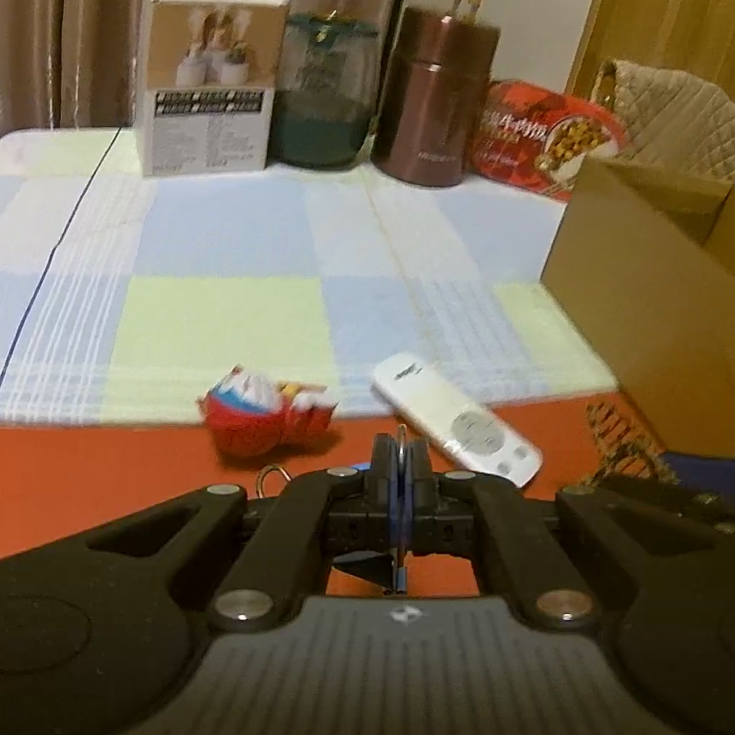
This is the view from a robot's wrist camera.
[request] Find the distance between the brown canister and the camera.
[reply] 55.6 cm.
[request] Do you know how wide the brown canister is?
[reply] 10.8 cm.
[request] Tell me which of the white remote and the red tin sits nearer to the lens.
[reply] The white remote.
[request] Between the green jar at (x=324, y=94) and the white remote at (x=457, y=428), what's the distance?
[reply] 38.1 cm.
